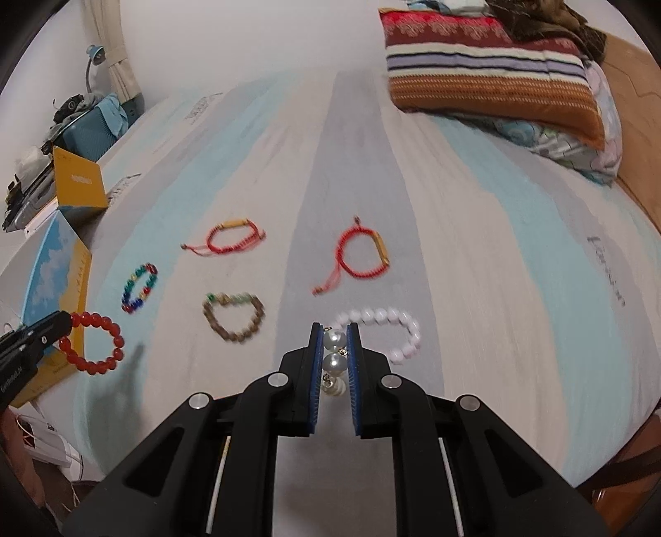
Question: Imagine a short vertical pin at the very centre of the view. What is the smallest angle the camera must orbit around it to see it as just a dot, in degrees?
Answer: about 39 deg

